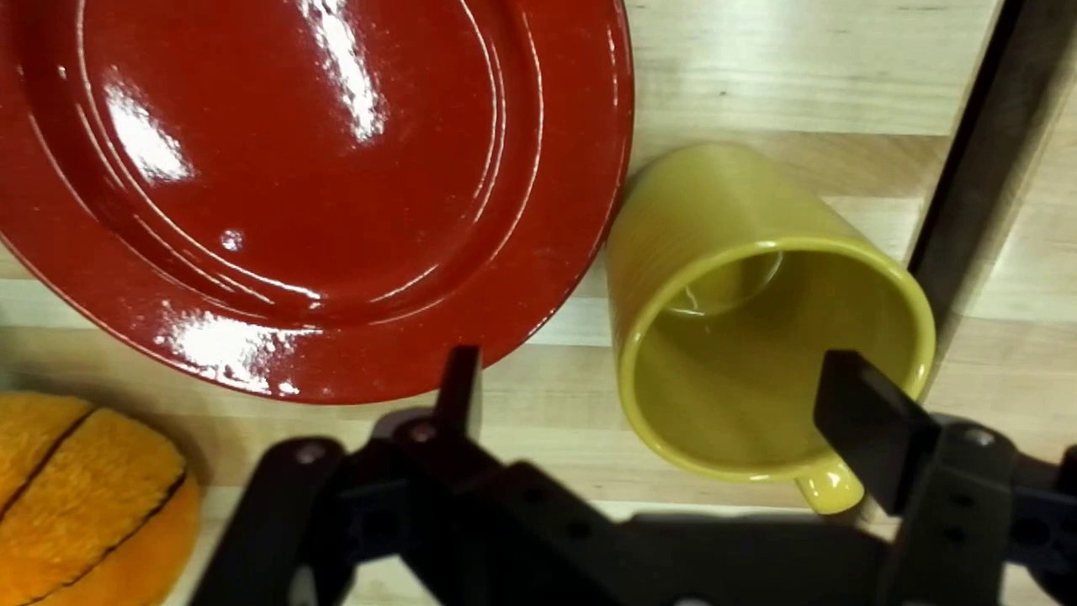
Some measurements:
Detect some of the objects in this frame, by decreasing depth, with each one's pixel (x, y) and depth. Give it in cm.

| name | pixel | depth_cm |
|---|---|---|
| yellow mug | [731, 283] | 26.8 |
| orange plush toy | [98, 507] | 26.2 |
| red plate | [305, 200] | 26.1 |

